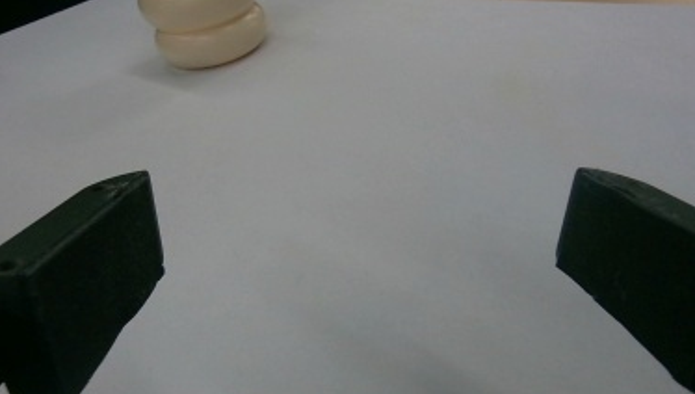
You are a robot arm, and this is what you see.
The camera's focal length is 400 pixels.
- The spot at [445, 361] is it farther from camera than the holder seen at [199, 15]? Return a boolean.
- False
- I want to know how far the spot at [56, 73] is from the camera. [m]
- 0.394 metres
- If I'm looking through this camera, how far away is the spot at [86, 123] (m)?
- 0.302 metres
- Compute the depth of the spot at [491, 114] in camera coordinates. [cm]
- 23.8 centimetres
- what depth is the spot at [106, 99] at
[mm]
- 332 millimetres
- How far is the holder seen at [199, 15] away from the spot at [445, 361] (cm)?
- 30.5 centimetres
